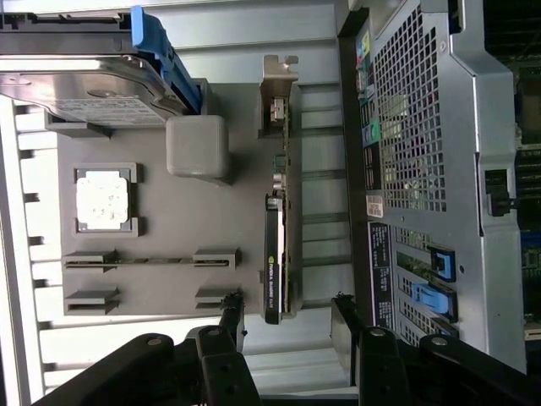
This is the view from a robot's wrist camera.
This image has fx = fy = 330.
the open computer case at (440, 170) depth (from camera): 169 mm
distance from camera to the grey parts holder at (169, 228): 301 mm
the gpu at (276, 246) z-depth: 228 mm
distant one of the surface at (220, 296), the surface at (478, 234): the surface at (220, 296)
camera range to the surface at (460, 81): 146 mm
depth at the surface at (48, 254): 307 mm
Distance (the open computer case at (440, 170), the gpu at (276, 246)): 111 mm
